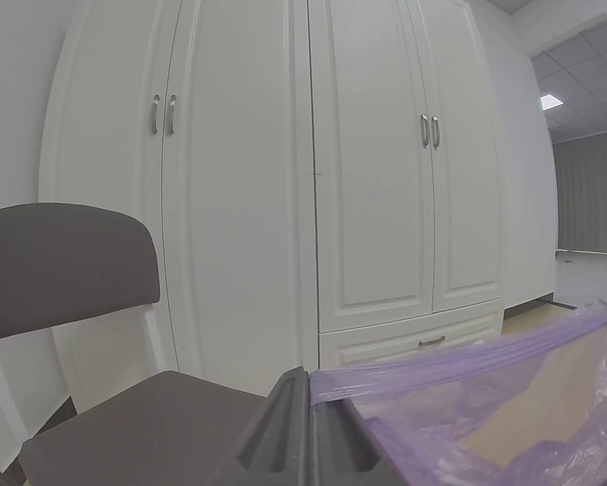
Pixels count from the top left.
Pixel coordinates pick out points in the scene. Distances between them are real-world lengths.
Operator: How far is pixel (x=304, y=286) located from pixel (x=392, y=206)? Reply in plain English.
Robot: 349 millimetres
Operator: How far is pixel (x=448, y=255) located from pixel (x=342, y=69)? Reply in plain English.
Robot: Approximately 683 millimetres.
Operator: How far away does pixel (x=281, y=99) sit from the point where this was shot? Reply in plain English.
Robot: It's 639 millimetres away.
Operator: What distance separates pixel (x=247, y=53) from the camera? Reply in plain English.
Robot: Looks like 610 millimetres.
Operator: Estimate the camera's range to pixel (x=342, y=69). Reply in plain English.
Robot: About 670 millimetres.
